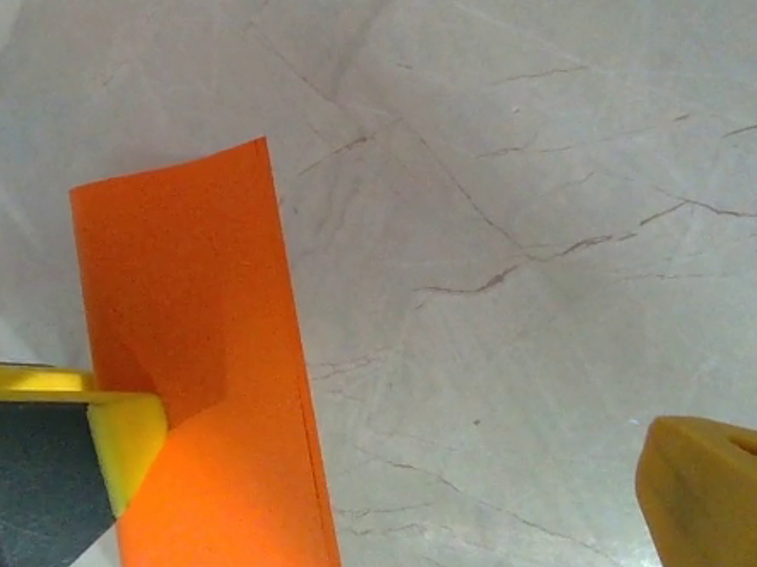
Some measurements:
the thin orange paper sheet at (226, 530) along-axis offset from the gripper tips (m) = 0.089
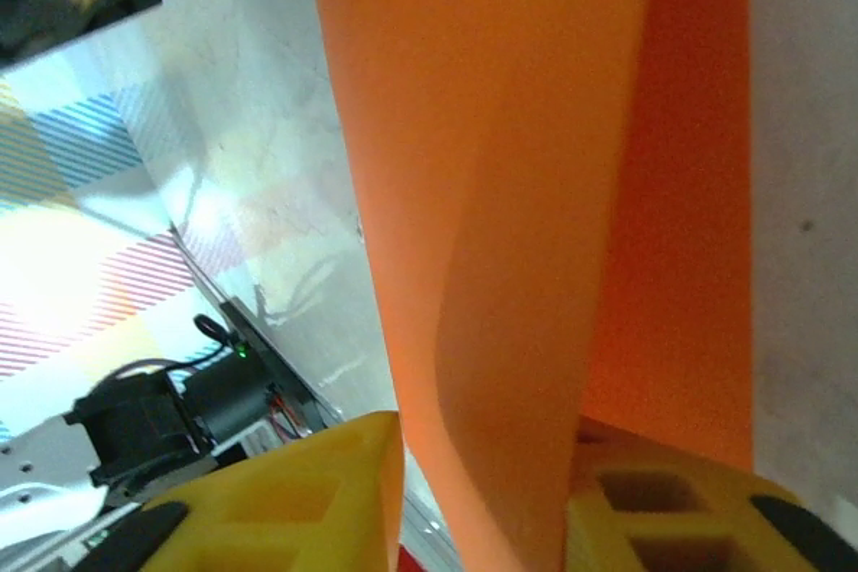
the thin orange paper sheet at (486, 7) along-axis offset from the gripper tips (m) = 0.013
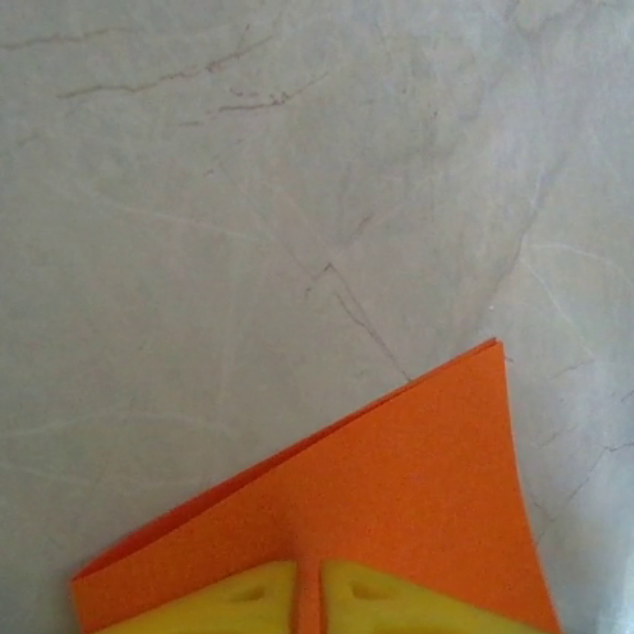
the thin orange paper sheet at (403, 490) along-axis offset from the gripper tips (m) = 0.021
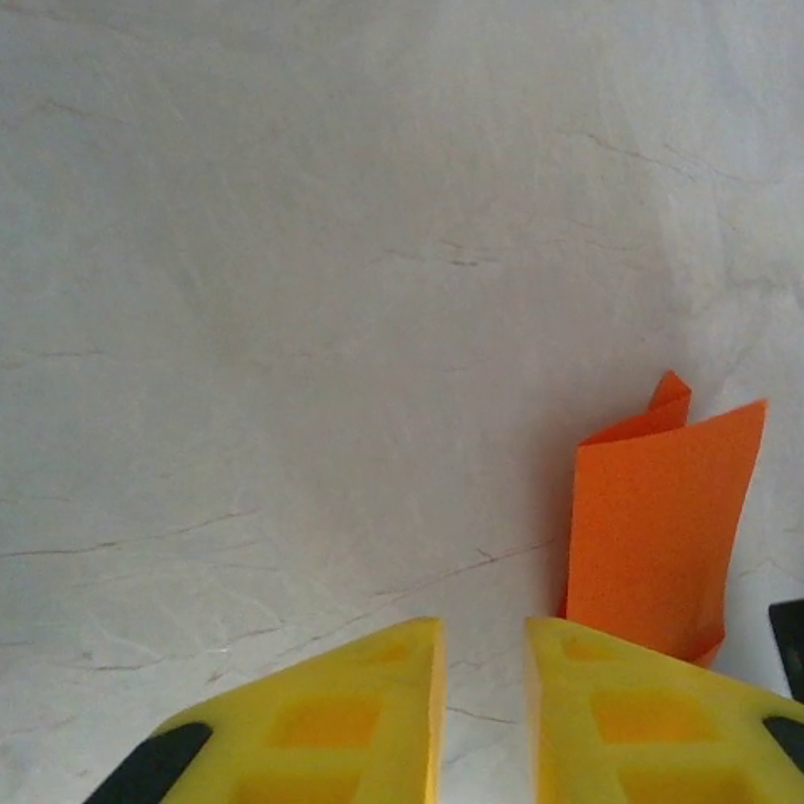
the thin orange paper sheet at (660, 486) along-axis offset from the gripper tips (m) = 0.117
